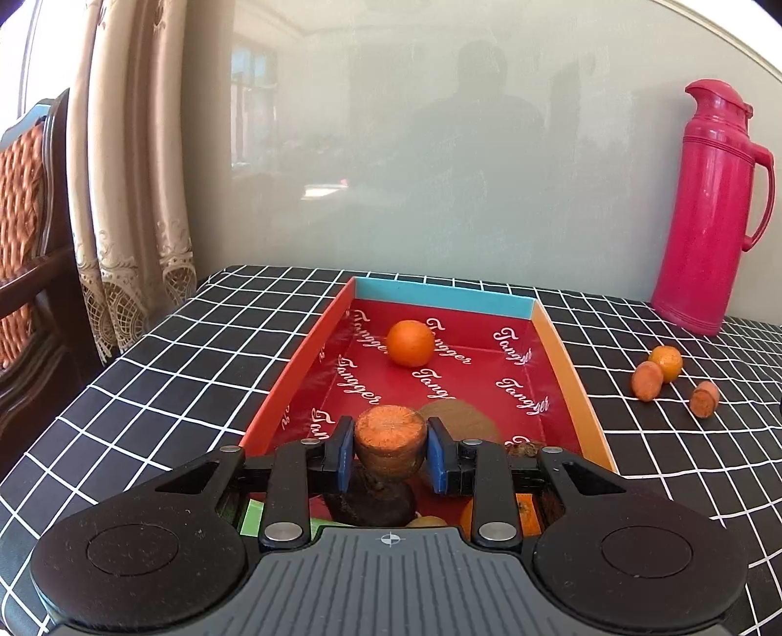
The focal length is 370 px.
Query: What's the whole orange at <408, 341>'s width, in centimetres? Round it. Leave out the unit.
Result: 4
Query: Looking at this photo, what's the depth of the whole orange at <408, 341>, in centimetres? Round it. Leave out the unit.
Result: 29
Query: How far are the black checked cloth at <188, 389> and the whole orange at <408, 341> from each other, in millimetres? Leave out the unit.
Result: 184
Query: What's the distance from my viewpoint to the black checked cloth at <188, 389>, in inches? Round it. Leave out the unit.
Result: 10
